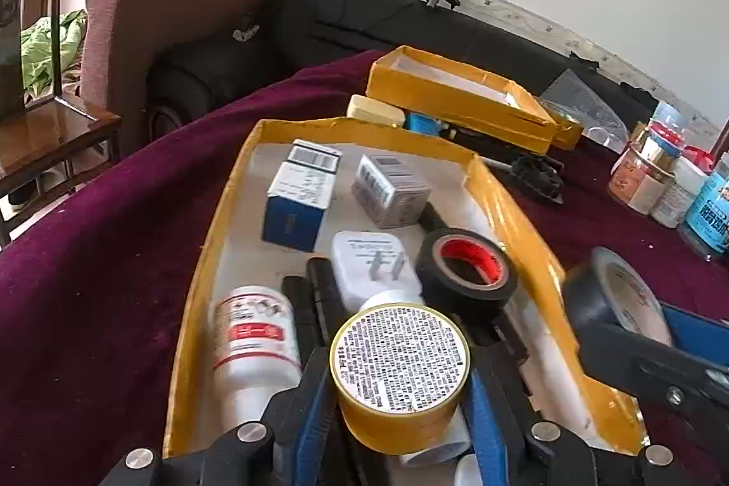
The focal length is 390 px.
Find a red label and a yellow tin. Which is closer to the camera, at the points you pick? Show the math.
Red label: pixel (256, 331), depth ~ 14.0 cm
Yellow tin: pixel (398, 380), depth ~ 10.2 cm
Compare the depths: 10.2 < 14.0
Closer: yellow tin
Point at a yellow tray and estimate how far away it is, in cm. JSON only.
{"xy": [199, 285], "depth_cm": 14.4}
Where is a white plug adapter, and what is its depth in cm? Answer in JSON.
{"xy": [375, 268], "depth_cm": 20.4}
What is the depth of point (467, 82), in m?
0.67
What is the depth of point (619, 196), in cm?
50.9
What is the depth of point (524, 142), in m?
0.44
